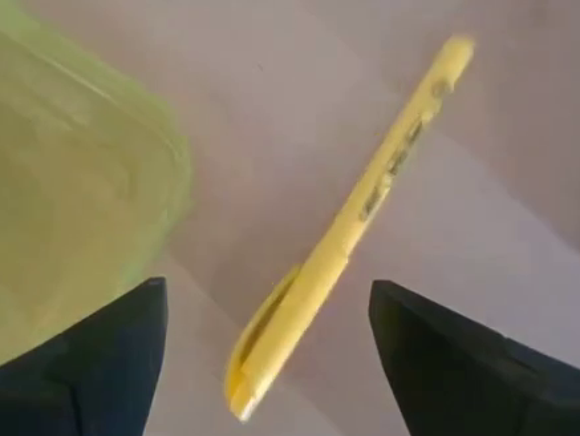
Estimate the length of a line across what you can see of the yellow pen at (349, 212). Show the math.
Real size ≈ 14.3 cm
Edges: (228, 402), (462, 38)
Size in pixels = √((462 − 228)² + (402 − 38)²) = 433 px
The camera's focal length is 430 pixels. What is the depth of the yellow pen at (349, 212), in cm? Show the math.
Depth = focal length × real size / size in pixels = 430 × 14.3 / 433 = 14.2 cm
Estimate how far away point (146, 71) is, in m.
0.154
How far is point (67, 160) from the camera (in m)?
0.159
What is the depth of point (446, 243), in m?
0.138
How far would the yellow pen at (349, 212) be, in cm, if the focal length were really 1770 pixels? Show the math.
Depth = focal length × real size / size in pixels = 1770 × 14.3 / 433 = 58.5 cm
